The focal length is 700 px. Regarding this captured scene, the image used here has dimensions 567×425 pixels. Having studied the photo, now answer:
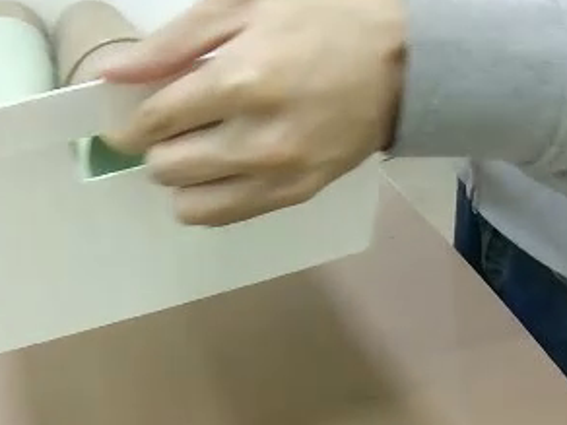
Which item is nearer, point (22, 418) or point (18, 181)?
point (18, 181)

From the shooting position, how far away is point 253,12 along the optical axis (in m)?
0.289

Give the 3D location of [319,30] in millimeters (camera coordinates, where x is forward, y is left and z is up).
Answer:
(287, -16, 76)

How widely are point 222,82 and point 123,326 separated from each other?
1.263 feet

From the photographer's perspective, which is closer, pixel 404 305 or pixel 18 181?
pixel 18 181

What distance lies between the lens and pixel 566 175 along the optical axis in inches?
13.47

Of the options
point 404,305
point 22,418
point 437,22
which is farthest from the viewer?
point 404,305

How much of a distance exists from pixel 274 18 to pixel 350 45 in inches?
1.32

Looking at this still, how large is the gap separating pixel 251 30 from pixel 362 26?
4.8 centimetres

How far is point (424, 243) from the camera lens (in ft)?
2.221

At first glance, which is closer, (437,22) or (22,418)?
(437,22)

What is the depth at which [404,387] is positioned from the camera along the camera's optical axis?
0.541 meters

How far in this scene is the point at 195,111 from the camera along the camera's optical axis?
279 millimetres

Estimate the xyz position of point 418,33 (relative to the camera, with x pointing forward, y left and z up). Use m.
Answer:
(0.289, -0.059, 0.075)

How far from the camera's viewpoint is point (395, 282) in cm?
63.9

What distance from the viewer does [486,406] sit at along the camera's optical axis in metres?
0.521

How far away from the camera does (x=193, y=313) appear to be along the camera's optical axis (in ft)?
2.024

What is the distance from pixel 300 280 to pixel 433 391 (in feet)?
0.562

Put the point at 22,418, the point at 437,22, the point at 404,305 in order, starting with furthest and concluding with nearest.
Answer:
1. the point at 404,305
2. the point at 22,418
3. the point at 437,22

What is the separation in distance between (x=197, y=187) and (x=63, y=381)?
1.099 ft

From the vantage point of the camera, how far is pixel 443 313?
0.603 m

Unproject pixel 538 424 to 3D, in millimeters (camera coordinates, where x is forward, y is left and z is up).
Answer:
(503, -203, -159)

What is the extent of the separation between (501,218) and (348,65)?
433 millimetres
